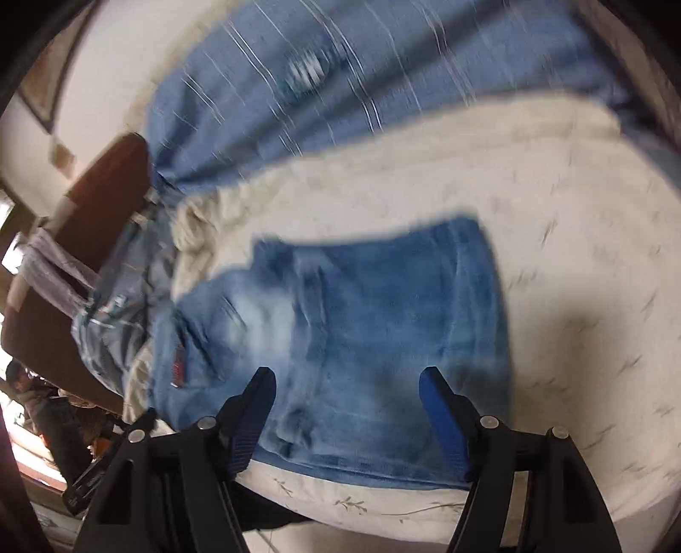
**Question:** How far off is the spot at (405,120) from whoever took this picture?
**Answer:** 13.1 inches

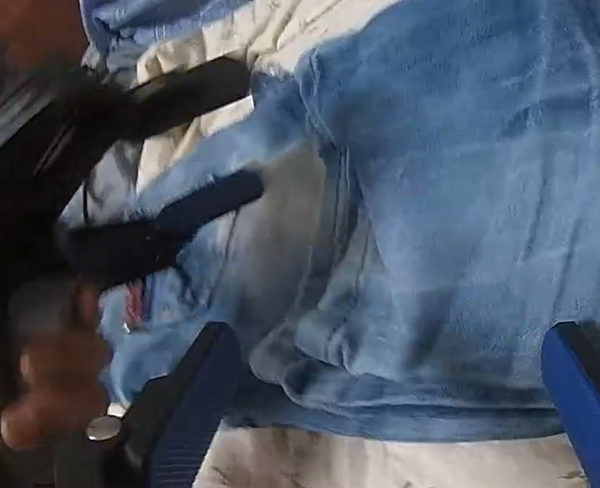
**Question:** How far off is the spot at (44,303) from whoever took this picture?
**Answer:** 6.5 inches

